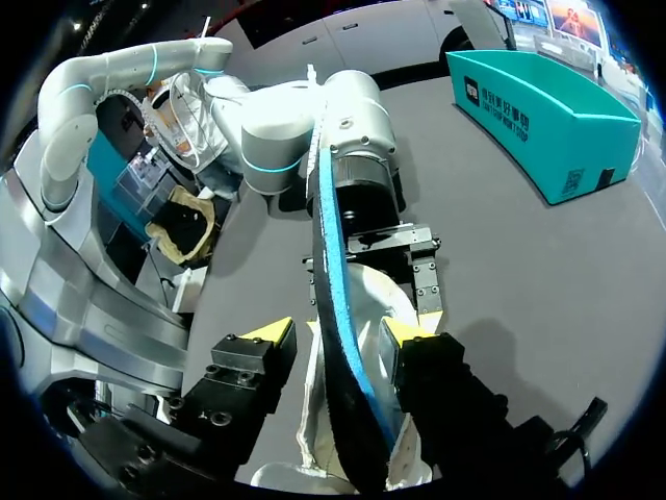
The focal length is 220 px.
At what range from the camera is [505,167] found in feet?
0.857

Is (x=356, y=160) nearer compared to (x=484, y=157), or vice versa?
(x=356, y=160)

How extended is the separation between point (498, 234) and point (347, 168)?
0.669 feet

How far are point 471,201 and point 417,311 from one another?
0.186 metres

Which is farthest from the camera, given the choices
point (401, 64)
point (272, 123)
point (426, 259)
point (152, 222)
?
point (401, 64)

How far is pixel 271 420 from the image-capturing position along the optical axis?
0.619 ft

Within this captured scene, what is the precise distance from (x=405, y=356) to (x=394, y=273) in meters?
0.177

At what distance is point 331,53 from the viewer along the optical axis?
1.693 metres

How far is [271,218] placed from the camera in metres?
0.413

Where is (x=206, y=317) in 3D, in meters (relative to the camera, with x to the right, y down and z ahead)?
(-0.235, 0.138, 0.329)

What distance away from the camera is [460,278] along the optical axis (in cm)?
21.1

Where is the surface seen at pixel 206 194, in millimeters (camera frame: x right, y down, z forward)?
(-1230, -431, 1779)

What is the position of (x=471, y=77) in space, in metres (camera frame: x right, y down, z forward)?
(0.252, -0.306, 0.272)

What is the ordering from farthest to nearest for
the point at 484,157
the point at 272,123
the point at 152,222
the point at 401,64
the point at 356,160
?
the point at 401,64, the point at 152,222, the point at 484,157, the point at 272,123, the point at 356,160

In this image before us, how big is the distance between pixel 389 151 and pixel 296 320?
229 mm

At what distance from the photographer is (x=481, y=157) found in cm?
29.1

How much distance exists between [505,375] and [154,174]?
16.100ft

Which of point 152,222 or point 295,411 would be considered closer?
point 295,411

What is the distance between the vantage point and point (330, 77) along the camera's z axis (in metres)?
0.276

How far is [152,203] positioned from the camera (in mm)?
1493

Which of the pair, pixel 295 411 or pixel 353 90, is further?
pixel 353 90

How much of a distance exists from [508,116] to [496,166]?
8.8 cm

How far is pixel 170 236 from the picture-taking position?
1.529 metres
